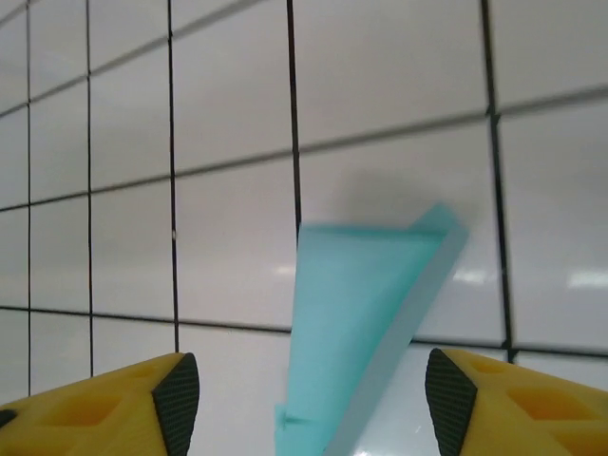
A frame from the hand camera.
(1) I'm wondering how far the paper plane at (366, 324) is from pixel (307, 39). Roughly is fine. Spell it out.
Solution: one hundred fifty-seven millimetres
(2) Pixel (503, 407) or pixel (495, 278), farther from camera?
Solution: pixel (495, 278)
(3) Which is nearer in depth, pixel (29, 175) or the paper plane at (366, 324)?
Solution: the paper plane at (366, 324)
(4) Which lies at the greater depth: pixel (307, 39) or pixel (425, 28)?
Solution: pixel (307, 39)
